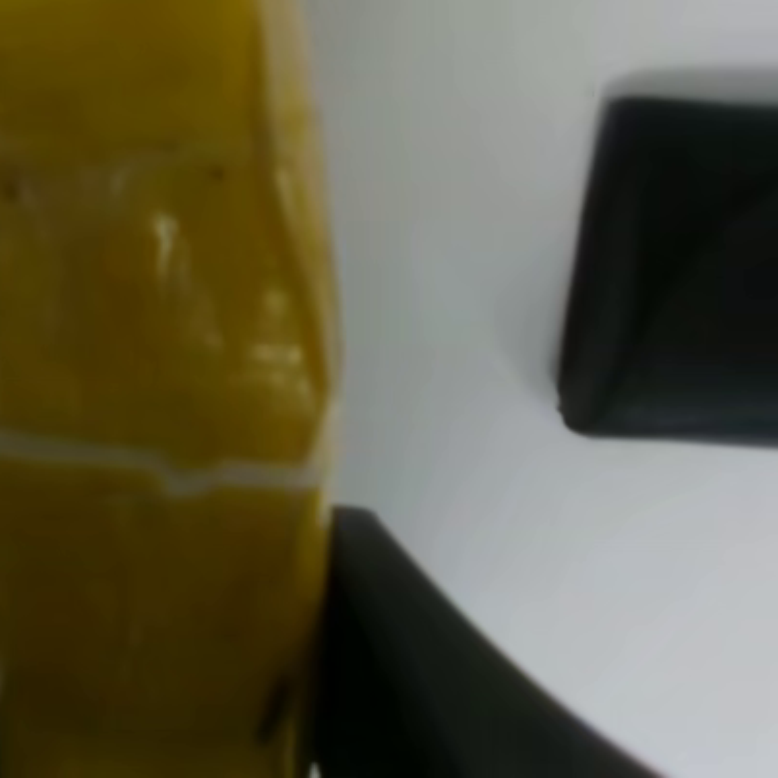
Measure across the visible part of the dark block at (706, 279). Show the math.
Actual size ≈ 7.3 cm
Edge pixels: (697, 440), (717, 100)
Size in pixels = sqrt((717 - 697)^2 + (440 - 100)^2) = 341 px
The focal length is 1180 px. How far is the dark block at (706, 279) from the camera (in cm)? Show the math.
Distance = focal length * actual size / size in pixels = 1180 * 7.3 / 341 = 25.3 cm
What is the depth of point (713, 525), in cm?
27.7
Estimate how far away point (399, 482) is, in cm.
28.3
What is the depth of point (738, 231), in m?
0.250
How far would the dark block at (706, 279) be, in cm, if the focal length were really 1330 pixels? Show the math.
Distance = focal length * actual size / size in pixels = 1330 * 7.3 / 341 = 28.5 cm
